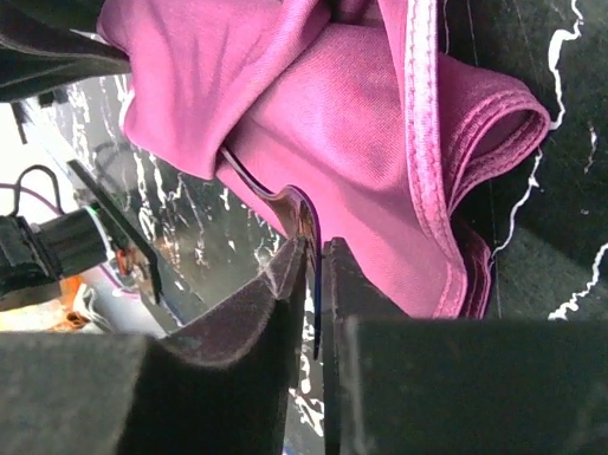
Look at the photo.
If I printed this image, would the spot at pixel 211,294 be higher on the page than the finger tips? No.
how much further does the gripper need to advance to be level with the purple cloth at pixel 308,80 The along-axis distance from the fingertips to the purple cloth at pixel 308,80 works out to 4.8 cm.
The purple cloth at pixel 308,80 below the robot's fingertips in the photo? No.
